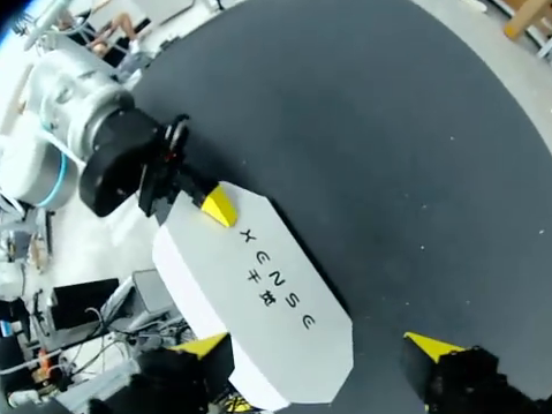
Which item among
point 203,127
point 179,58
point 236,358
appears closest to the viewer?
point 236,358

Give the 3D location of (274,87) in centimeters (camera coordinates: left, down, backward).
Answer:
(0.9, -20.6, -37.9)

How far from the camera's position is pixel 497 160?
260 millimetres

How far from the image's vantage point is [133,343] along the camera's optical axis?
98.5 centimetres

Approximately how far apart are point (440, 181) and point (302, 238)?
216 millimetres

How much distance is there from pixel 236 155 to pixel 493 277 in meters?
0.442

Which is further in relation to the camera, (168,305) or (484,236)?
(168,305)

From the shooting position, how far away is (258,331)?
7.27 inches

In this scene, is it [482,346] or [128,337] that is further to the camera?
[128,337]

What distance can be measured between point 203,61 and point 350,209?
0.439 meters

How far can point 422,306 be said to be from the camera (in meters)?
0.265

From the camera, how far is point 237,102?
15.52 inches

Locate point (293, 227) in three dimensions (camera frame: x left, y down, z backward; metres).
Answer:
(-0.024, 0.029, -0.332)

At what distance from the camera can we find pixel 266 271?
9.42 inches

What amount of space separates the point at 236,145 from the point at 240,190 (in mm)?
111

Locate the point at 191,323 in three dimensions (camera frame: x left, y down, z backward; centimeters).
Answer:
(8.0, 10.0, -19.1)

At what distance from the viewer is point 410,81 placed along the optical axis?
0.318 m

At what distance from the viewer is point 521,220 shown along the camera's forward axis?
23.3cm

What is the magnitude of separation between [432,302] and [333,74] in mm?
388

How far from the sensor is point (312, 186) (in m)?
0.334

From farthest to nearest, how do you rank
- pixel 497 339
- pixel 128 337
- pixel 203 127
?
1. pixel 128 337
2. pixel 203 127
3. pixel 497 339

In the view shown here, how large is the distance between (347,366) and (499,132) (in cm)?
43.5
